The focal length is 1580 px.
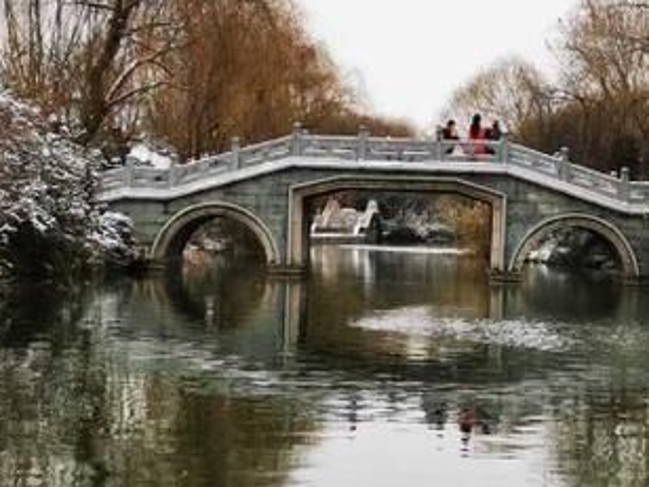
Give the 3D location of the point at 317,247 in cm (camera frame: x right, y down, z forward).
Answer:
(-32, 18, 6957)

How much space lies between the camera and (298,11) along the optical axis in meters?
47.6

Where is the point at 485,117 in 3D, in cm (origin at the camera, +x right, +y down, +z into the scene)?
(752, -590, 7361)

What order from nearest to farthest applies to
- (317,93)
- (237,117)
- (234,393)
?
(234,393) → (237,117) → (317,93)

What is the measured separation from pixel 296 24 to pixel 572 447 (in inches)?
1550

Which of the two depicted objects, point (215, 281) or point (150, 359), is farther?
point (215, 281)

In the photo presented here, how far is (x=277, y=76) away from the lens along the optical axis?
41.6 m

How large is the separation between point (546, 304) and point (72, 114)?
1363cm

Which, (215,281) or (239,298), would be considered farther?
(215,281)

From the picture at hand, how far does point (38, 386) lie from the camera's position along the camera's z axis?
13.7 metres

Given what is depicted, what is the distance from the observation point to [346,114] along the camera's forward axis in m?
66.2

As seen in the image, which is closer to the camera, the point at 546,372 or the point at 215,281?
the point at 546,372

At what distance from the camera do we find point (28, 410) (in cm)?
1225

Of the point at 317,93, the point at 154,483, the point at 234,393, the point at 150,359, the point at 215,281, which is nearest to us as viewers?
the point at 154,483

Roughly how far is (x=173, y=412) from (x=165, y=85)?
2660cm

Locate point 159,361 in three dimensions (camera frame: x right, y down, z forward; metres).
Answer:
(-1.68, 1.20, 16.21)

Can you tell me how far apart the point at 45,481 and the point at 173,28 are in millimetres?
28042

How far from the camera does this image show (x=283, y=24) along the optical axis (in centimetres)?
4415

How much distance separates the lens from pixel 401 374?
621 inches

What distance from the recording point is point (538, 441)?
37.0 feet

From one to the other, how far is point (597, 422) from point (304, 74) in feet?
133

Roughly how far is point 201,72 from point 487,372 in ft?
78.5

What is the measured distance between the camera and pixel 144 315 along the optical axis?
23.2 meters
